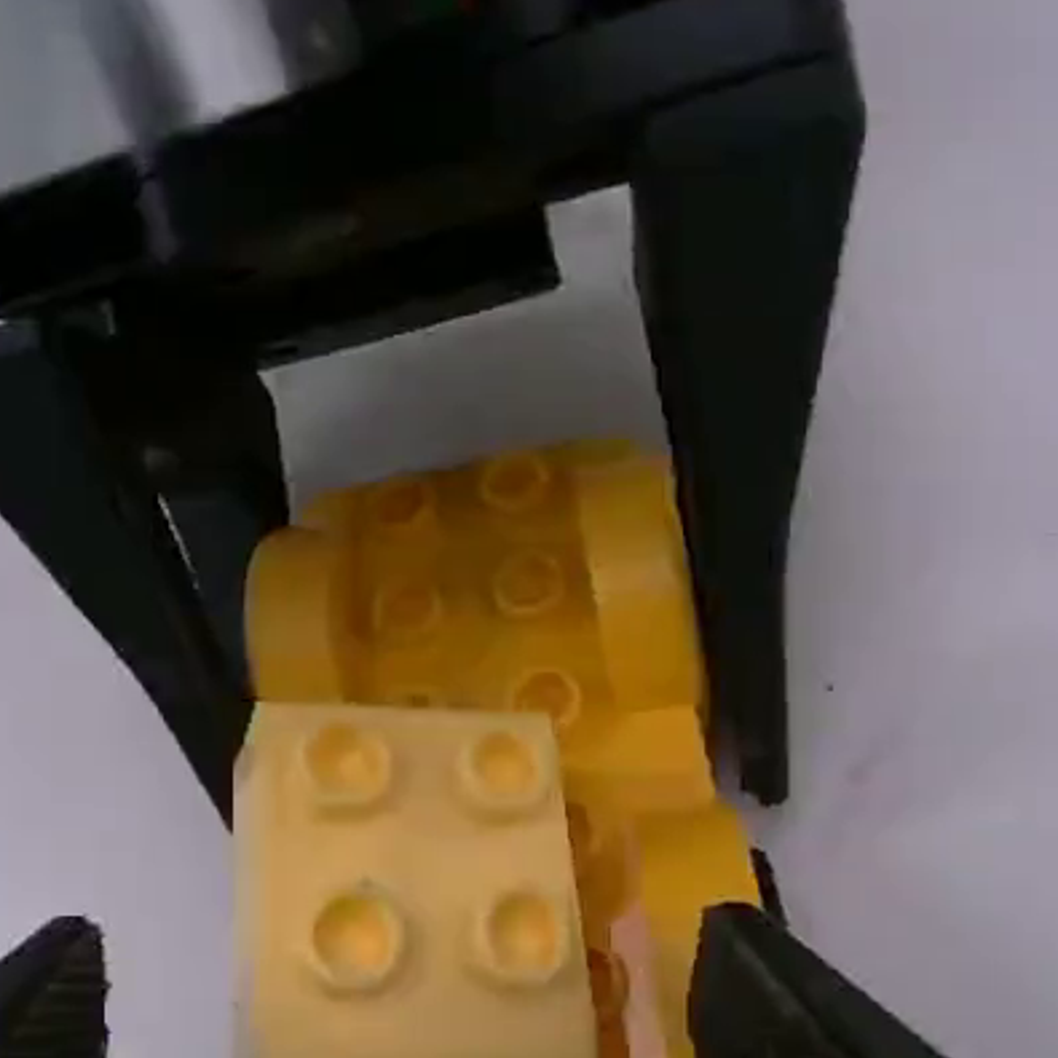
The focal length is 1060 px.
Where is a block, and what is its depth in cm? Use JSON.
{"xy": [413, 968], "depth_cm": 9.3}
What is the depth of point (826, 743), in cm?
13.9
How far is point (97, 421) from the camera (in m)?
0.11
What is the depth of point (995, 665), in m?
0.14
